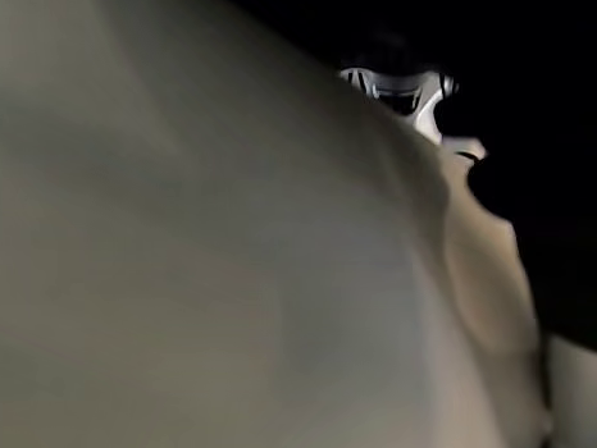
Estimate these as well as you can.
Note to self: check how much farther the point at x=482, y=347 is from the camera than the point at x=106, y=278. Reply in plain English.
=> Measured from the camera, the point at x=482, y=347 sits behind the point at x=106, y=278 by 2.3 cm.
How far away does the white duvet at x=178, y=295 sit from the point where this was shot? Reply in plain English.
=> The estimated depth of the white duvet at x=178, y=295 from the camera is 7.8 cm.
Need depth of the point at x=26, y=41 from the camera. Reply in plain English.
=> The point at x=26, y=41 lies at roughly 9.7 cm from the camera.
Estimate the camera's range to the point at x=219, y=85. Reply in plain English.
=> Measured from the camera, the point at x=219, y=85 is 13.3 cm away.
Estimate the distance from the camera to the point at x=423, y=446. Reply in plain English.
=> The point at x=423, y=446 appears at a camera distance of 10.8 cm.
